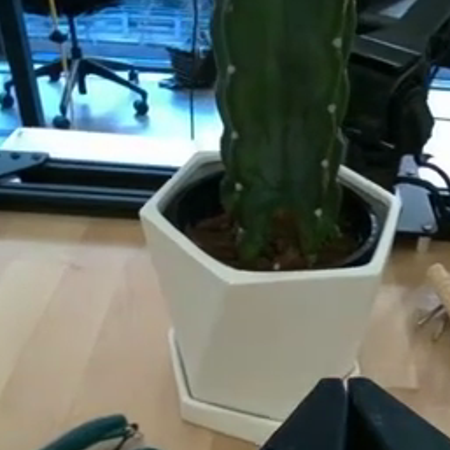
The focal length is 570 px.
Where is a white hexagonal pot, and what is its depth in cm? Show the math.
Position in the image: (270, 324)
Edge pixels: (153, 261), (366, 325)
Span in the image = sqrt((366 - 153)**2 + (325 - 261)**2) = 222 px
Physical span ~ 12.0 cm
Distance from the camera = focal length * physical span / span in the image = 570 * 12.0 / 222 = 30.8 cm
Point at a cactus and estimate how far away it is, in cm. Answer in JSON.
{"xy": [281, 27], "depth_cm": 23.4}
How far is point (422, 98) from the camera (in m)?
0.462
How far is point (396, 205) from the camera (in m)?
0.321
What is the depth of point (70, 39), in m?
2.449
